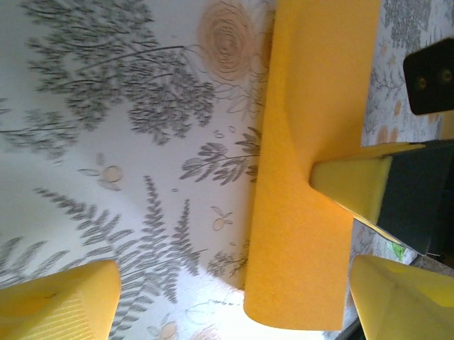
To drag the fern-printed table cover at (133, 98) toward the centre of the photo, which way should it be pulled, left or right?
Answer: Right.
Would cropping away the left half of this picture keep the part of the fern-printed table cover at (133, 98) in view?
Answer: No.
